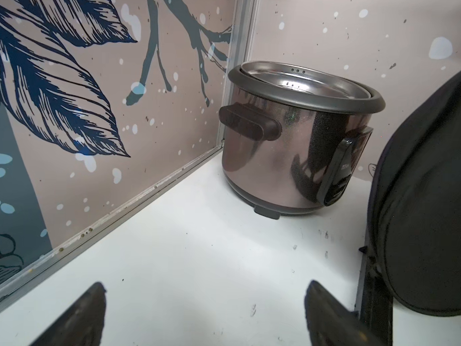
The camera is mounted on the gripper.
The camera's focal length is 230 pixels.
Taking the pot at (295, 118) as reference, the black bag at (447, 203) appears on the right side in the photo.
Sliding the pot at (295, 118) over to the black bag at (447, 203) would move it in the image in this vertical direction: down.
